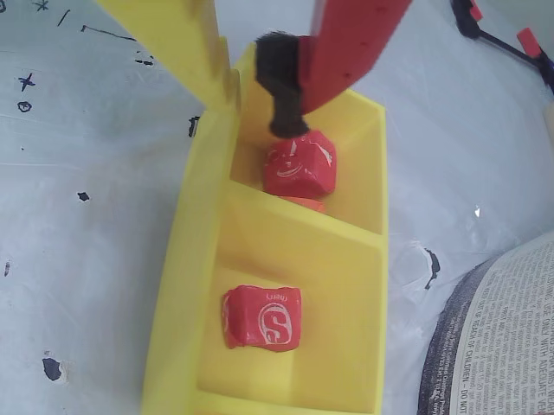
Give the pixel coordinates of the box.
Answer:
(183, 259)

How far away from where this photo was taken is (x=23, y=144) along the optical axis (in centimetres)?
11.8

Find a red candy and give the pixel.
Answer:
(299, 166)
